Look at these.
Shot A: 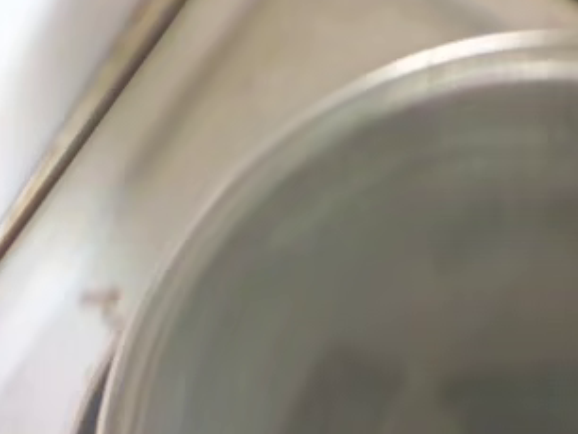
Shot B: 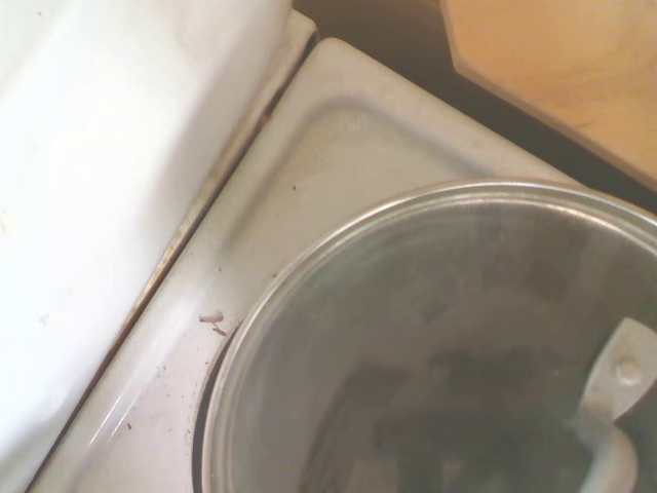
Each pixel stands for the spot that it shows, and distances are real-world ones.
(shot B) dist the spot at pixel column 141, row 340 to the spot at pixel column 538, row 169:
6 inches
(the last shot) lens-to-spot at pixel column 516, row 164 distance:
9 inches
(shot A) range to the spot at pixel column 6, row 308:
11 inches
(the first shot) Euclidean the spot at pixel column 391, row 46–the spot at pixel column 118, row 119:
3 inches
